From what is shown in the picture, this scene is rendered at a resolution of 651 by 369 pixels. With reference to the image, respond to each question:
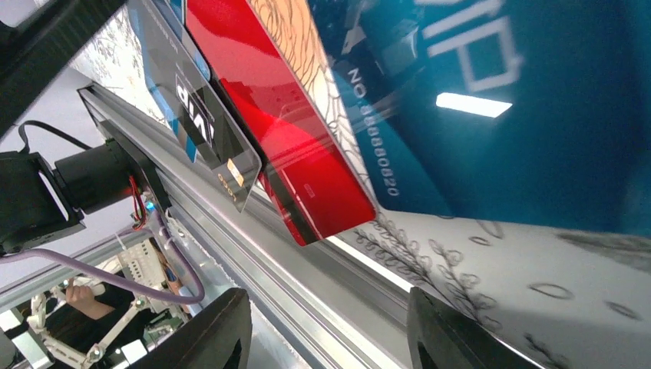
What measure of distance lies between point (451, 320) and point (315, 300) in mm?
70

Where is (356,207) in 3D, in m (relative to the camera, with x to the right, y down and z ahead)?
(0.007, 0.005, 0.083)

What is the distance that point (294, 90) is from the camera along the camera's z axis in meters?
0.081

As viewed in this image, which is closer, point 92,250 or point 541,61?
point 541,61

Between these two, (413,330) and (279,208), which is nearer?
(413,330)

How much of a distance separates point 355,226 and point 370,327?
4.6 centimetres

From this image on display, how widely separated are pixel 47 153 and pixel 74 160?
1.027ft

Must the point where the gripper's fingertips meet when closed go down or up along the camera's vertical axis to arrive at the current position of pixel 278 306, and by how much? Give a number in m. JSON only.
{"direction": "down", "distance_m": 0.033}

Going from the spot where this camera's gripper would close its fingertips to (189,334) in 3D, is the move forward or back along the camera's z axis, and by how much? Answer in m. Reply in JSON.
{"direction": "back", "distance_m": 0.030}

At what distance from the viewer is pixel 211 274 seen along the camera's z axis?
0.941 ft

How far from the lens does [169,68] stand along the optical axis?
0.144 m

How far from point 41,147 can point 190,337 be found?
0.664 meters

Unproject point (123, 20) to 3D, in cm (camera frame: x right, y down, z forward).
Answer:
(-10.7, -8.7, 17.1)

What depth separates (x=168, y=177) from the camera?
267mm

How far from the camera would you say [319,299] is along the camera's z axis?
129mm

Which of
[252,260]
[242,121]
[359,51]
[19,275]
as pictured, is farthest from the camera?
[19,275]

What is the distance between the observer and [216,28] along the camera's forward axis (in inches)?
3.81

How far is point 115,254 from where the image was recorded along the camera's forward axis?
673 millimetres

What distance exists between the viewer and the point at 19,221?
28.5 centimetres

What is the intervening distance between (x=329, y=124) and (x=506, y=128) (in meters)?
0.040

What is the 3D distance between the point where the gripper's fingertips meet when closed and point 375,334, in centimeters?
2.6

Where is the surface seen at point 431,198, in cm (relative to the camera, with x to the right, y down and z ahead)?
(2.0, 0.2, 6.3)

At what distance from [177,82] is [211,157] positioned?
0.118 feet

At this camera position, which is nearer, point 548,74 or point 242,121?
point 548,74

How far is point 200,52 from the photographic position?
112 millimetres

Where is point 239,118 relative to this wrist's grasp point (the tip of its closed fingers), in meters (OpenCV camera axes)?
(-0.032, -0.058, 0.018)

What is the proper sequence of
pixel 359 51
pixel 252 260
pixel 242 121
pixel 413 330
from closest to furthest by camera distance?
1. pixel 359 51
2. pixel 413 330
3. pixel 242 121
4. pixel 252 260
